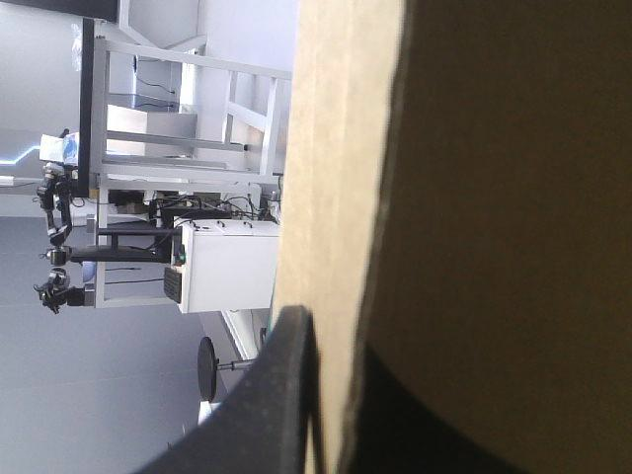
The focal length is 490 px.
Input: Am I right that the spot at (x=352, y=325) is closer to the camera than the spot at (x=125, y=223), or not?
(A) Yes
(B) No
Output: (A) Yes
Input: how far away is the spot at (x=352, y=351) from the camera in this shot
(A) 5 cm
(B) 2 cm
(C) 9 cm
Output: (C) 9 cm
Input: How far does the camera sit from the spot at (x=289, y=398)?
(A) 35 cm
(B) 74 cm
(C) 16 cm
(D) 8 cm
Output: (D) 8 cm
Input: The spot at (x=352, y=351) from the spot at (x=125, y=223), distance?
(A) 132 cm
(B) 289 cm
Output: (B) 289 cm
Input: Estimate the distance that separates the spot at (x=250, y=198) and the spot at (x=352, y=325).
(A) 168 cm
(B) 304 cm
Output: (B) 304 cm
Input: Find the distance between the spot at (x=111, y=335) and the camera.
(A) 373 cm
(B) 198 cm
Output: (A) 373 cm
